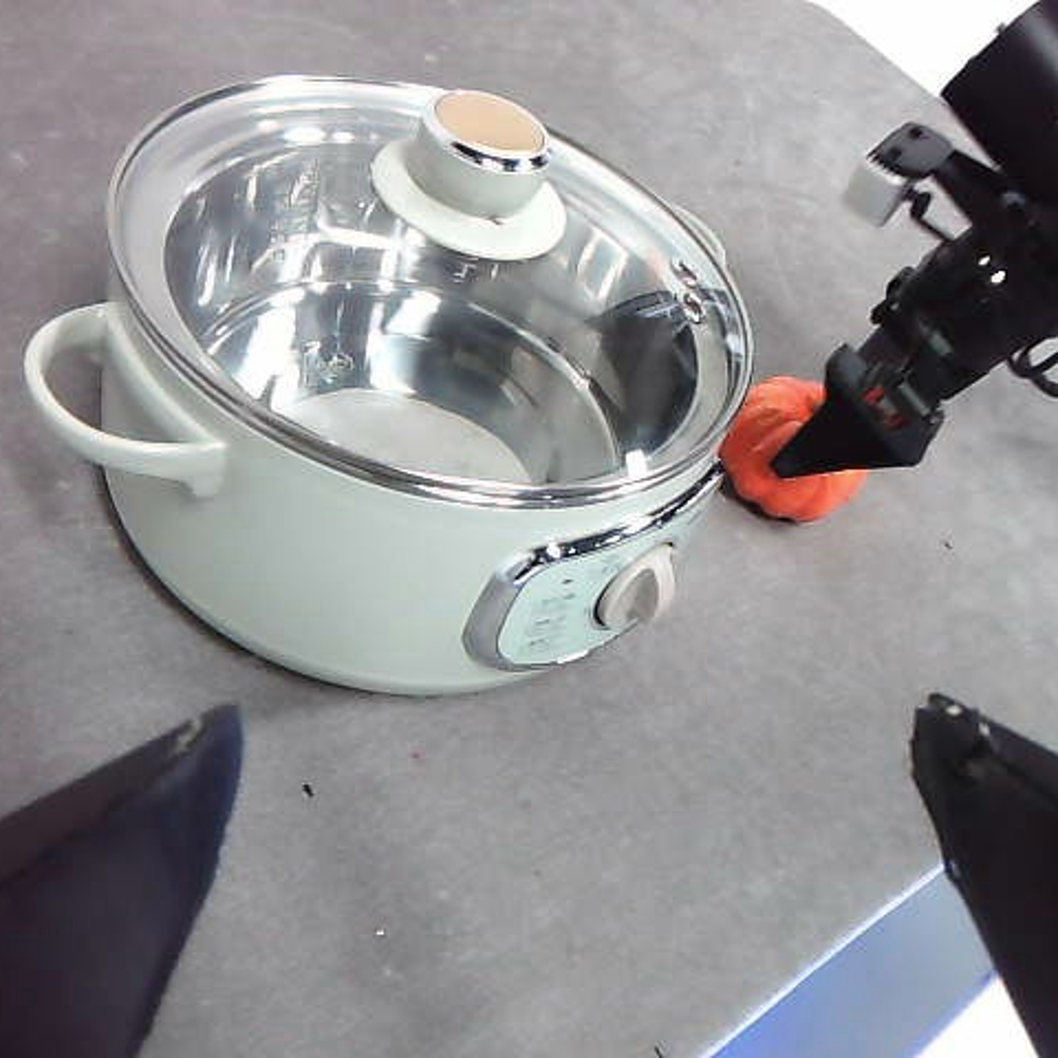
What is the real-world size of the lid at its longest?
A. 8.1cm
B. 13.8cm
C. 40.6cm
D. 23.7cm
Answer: D
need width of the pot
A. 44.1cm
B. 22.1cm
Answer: B
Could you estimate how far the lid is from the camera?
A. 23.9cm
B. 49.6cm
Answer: B
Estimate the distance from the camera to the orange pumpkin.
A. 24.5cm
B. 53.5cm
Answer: B
